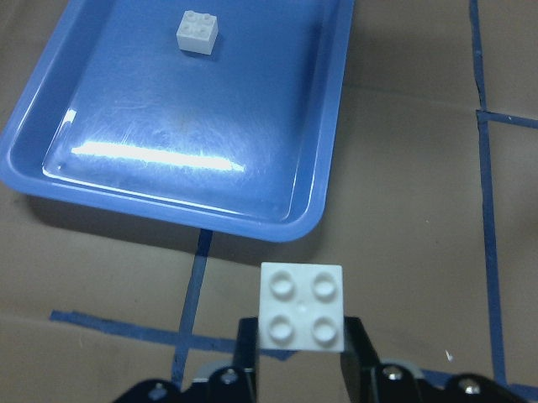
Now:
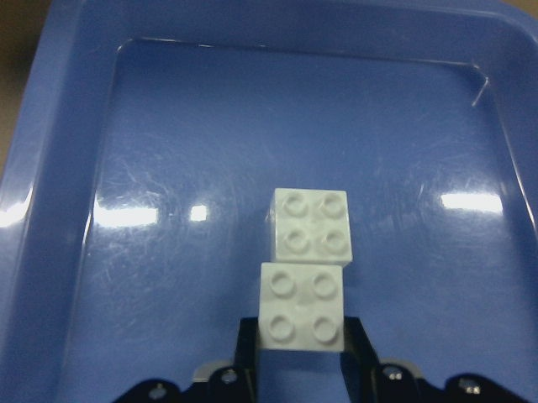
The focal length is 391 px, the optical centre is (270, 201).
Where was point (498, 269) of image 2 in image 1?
[293, 84]
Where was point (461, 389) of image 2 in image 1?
on the gripper
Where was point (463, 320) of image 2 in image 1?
[264, 101]
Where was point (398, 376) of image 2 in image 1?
on the gripper
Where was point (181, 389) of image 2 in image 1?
on the gripper
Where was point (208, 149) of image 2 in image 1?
[158, 14]
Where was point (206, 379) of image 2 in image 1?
on the gripper
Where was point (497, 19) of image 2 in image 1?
out of view
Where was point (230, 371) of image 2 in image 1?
on the gripper
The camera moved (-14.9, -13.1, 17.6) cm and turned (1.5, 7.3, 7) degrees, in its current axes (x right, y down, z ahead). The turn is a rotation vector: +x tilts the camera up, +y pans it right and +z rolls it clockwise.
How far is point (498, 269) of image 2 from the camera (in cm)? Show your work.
Match in image 1: (293, 84)
Lens distortion: small
Without the rotation = (293, 84) rotated by (-1.5, -7.3, -7) degrees = (229, 96)
Shift in x = 229 - 498 = -269 px
Pixels from centre = 229 - 270 = -41 px
Depth = (focal length * move right - pixels from centre * move ahead) / shift = (391 * (-14.9) - (-41) * 17.6) / (-269) = (-5825.9 - (-721.6)) / (-269) = -5104.3 / (-269) = 19.0 cm
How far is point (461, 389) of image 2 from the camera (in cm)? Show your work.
Match in image 1: it moves with the camera, so can't triangulate
Depth ≈ 10.3 cm
